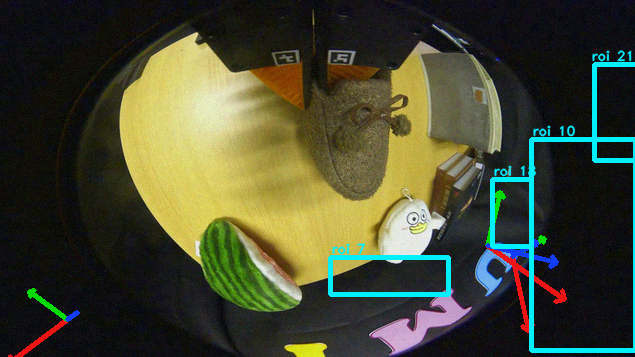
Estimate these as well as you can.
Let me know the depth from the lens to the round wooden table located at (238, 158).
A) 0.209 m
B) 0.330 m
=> A
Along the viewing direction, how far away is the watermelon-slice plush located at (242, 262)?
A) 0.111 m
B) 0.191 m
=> B
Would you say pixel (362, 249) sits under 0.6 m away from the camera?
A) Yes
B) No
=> A
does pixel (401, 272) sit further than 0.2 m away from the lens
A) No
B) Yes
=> B
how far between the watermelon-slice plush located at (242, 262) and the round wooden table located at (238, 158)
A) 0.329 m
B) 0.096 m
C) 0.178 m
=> C
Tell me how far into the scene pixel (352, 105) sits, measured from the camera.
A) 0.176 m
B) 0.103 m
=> B
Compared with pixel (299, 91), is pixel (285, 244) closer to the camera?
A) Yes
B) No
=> B
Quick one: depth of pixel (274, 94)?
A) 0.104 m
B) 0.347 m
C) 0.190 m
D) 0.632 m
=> C
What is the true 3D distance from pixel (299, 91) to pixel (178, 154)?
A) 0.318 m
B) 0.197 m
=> B
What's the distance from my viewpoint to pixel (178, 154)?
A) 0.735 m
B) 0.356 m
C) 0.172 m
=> C
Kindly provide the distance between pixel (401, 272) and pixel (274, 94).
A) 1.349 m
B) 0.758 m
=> B
